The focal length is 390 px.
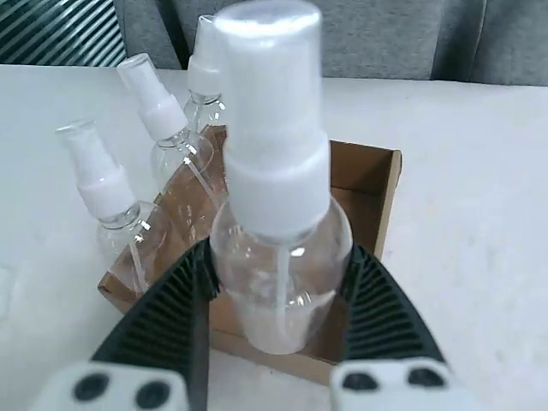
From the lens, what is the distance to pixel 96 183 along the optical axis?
16.1 cm

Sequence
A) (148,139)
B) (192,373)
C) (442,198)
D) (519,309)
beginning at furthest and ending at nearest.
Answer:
(148,139)
(442,198)
(519,309)
(192,373)

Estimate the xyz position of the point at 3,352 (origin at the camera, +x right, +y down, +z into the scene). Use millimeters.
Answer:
(-194, 102, 266)

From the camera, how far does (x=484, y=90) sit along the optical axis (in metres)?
0.412

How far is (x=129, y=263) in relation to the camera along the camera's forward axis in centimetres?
19.4

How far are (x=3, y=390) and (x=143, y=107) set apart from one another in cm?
21.1

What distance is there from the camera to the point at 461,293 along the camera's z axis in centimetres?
26.9

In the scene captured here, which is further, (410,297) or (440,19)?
(440,19)

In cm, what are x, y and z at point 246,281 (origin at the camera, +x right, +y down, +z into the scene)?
(-1.1, 2.3, 11.8)

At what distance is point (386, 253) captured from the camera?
11.57 inches

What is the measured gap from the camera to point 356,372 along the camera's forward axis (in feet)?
0.254

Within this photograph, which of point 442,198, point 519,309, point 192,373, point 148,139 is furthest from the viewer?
point 148,139

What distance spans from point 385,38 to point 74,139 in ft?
0.980

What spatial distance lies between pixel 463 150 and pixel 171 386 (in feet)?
1.157

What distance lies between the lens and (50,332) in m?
0.274

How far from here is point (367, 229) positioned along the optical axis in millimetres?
303

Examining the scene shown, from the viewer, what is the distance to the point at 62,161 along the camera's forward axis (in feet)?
1.292

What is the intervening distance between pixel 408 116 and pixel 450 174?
0.286ft

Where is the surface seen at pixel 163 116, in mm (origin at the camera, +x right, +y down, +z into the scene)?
(-61, -46, 200)

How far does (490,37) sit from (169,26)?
33.0 centimetres

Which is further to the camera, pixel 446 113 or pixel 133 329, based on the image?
pixel 446 113

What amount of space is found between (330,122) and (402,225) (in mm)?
147
